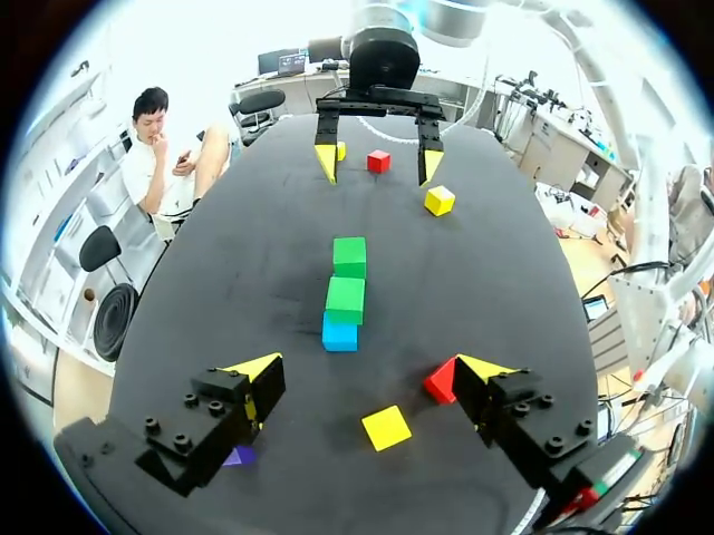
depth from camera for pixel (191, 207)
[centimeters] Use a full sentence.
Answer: The z-distance from the camera to pixel (191, 207) is 87.8 centimeters.
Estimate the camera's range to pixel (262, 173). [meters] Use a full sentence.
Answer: Measured from the camera, pixel (262, 173) is 0.409 meters away.
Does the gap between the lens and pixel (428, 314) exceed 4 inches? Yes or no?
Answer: yes
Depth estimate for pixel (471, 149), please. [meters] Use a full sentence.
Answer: In camera coordinates, pixel (471, 149) has a depth of 0.484 meters.
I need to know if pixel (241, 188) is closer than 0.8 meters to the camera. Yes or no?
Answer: yes
